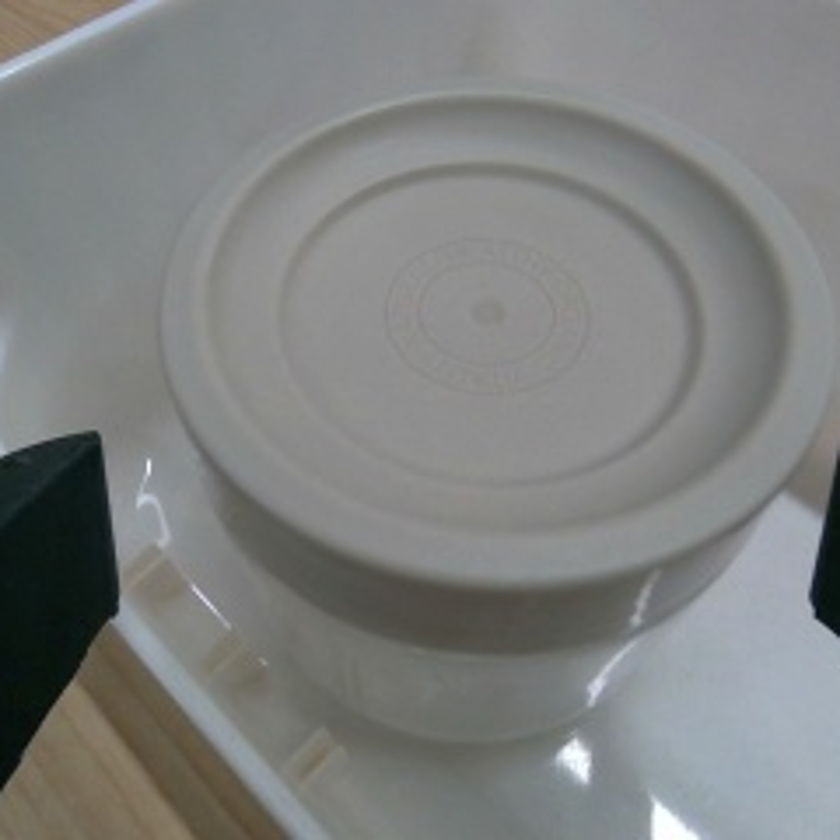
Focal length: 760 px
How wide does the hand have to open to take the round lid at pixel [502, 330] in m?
Around 0.075 m.
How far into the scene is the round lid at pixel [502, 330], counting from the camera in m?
Around 0.094 m.
